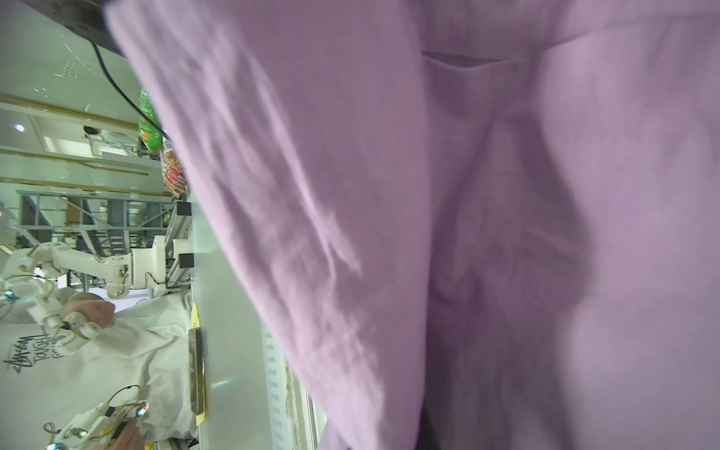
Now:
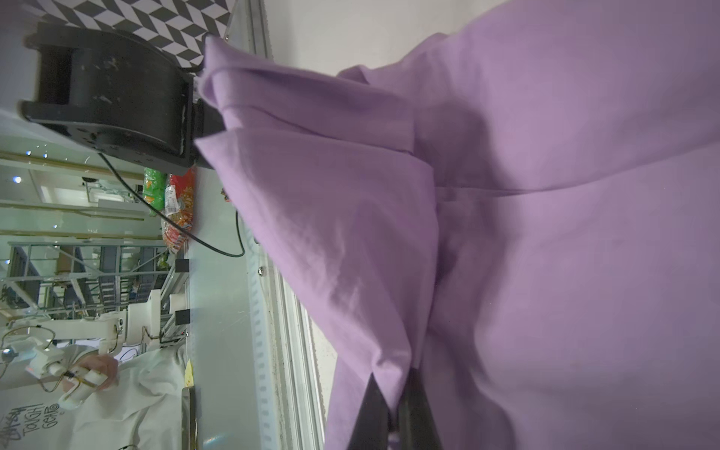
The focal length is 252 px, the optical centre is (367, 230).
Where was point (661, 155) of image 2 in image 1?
out of view
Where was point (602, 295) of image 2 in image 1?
out of view
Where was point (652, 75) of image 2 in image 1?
out of view
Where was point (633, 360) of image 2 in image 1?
out of view
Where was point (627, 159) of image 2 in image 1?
out of view
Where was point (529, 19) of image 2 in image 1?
out of view
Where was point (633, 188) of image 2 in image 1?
out of view
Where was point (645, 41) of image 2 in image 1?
out of view
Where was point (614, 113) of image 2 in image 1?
out of view
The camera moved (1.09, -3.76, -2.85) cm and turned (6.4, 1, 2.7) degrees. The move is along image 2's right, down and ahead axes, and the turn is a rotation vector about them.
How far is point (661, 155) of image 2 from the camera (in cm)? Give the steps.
Same point in image 1: out of view, so can't triangulate
Depth ≈ 6.0 cm
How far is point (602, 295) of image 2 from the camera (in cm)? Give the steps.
Same point in image 1: out of view, so can't triangulate
Depth ≈ 6.6 cm
